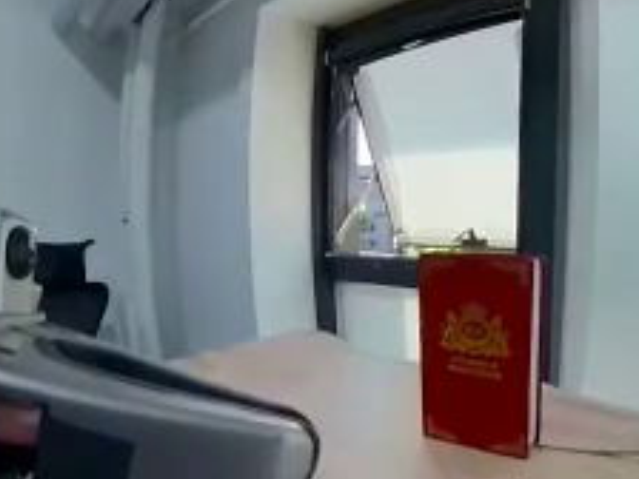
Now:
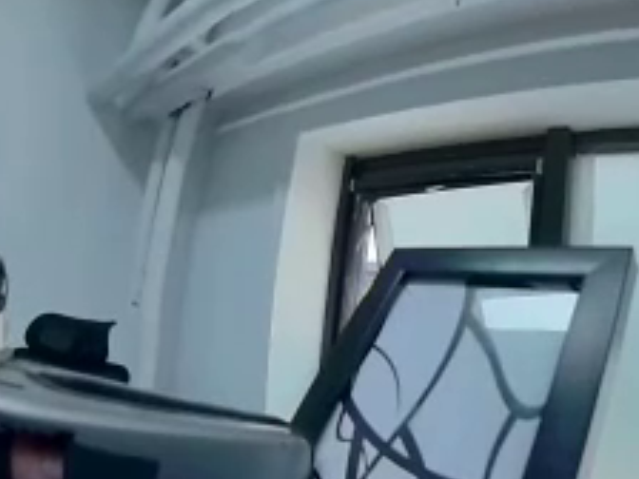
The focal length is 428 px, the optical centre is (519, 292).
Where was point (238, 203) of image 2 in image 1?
[210, 100]
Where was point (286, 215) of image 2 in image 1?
[253, 99]
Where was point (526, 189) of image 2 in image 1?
[515, 30]
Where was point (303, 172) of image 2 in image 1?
[269, 50]
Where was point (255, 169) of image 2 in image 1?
[223, 58]
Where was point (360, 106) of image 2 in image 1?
out of view
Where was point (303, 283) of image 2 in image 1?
[283, 177]
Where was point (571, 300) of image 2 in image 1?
moved
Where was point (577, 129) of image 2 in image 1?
out of view
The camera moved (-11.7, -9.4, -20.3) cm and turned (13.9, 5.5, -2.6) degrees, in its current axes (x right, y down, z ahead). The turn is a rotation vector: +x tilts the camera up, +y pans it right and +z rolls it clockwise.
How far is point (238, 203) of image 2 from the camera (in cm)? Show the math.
In image 1: (210, 100)
Lens distortion: too large to triangulate
Depth by eye ≈ 161.4 cm
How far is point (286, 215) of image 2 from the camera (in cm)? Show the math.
In image 1: (253, 99)
Lens distortion: too large to triangulate
Depth by eye ≈ 147.1 cm
